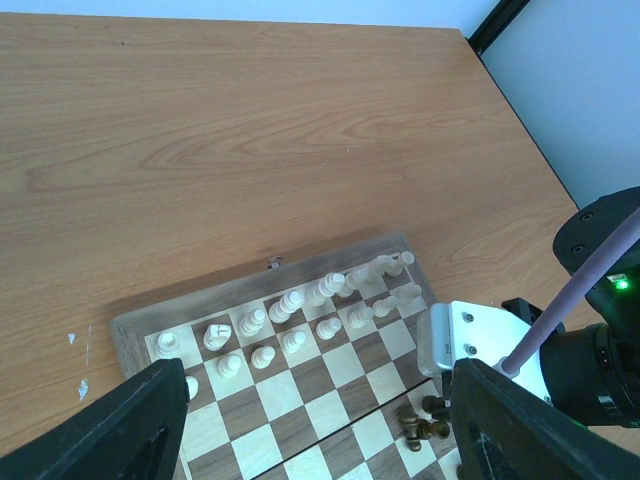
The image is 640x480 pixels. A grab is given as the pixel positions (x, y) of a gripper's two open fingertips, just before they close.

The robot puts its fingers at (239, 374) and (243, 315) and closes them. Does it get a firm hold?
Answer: No

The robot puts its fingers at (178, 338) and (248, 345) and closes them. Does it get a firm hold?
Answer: Yes

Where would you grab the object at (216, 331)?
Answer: [[212, 363], [217, 320]]

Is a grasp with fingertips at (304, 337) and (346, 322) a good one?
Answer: Yes

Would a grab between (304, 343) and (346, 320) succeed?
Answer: Yes

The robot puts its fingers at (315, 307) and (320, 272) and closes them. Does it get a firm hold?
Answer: Yes

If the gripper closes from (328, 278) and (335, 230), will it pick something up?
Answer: No

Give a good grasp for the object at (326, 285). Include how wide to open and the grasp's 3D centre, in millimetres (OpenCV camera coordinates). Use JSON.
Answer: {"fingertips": [[314, 267], [331, 315]], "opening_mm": 43, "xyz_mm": [5, 41, 328]}

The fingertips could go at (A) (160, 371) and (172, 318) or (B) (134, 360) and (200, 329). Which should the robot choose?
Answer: A

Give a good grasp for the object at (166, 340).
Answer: [[164, 367], [172, 322]]

